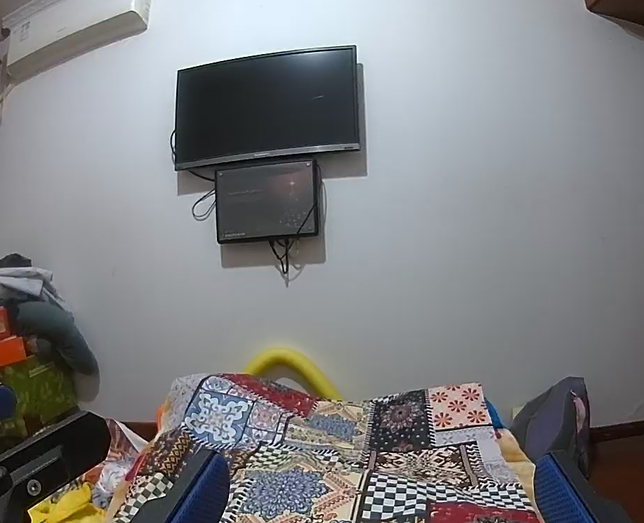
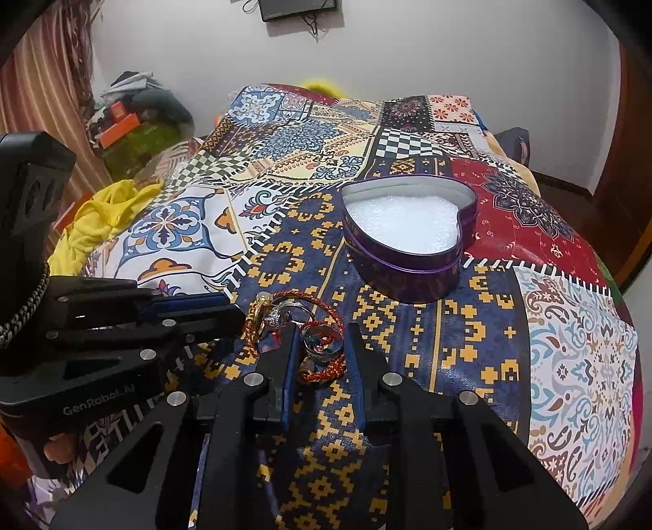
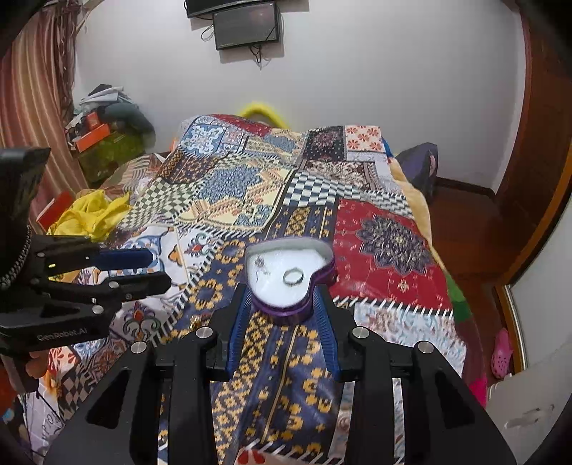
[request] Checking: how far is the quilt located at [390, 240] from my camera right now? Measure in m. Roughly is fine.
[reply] 0.3
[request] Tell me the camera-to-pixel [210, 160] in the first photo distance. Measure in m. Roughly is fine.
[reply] 1.6
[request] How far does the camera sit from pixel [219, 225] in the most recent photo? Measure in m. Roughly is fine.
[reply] 0.3
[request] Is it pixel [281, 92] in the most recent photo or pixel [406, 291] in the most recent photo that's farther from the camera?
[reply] pixel [281, 92] in the most recent photo
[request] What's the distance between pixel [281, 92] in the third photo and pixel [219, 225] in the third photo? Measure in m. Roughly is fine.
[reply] 1.2
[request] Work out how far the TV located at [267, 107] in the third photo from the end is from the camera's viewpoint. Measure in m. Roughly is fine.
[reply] 1.6
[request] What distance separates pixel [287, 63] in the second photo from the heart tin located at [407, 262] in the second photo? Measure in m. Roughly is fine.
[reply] 1.5
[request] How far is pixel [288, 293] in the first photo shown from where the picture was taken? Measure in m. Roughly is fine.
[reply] 1.7
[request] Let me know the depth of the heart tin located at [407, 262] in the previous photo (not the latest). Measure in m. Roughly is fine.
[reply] 0.1
